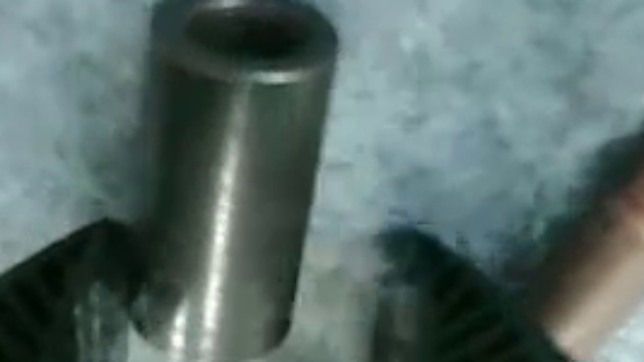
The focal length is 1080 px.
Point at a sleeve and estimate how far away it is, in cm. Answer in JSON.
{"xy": [237, 174], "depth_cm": 9.9}
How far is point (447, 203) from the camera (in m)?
0.117
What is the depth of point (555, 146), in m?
0.113
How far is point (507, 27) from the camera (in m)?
0.107
